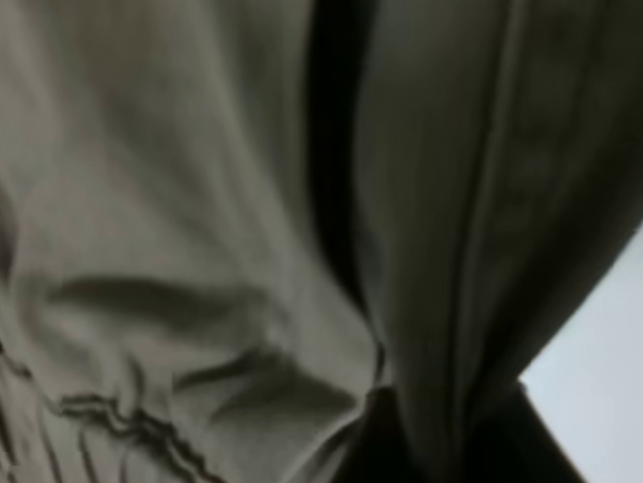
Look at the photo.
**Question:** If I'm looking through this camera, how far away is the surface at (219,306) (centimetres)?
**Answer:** Close to 27.4 centimetres.

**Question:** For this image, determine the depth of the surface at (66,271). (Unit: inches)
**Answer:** About 11.0 inches from the camera.

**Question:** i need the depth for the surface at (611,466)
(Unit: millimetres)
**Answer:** Somewhere near 262 millimetres.

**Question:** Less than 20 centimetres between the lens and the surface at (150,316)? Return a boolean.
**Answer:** False

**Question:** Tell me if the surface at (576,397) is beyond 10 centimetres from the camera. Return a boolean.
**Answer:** True

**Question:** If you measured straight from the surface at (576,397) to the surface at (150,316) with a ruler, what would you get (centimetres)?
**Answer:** Around 11.1 centimetres.

